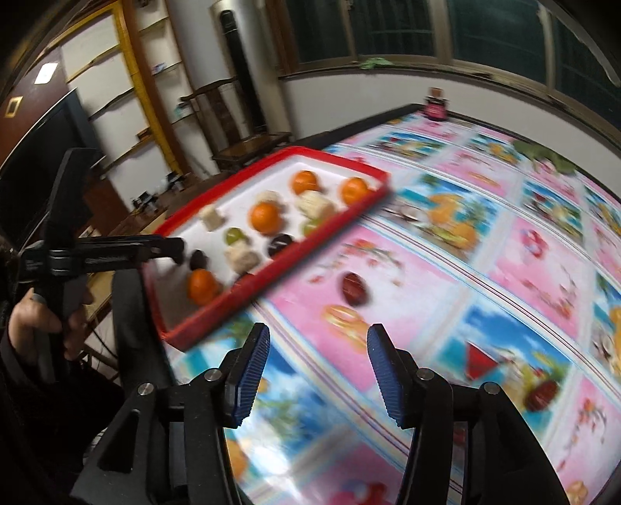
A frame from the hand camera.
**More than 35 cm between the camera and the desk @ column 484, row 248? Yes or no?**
No

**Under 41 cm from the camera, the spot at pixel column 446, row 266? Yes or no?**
Yes

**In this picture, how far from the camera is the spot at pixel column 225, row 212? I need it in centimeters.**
32.2

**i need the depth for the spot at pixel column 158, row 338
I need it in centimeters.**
20.1

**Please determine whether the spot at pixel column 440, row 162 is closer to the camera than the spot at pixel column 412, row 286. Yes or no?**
No

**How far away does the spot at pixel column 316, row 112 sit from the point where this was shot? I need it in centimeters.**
163.8

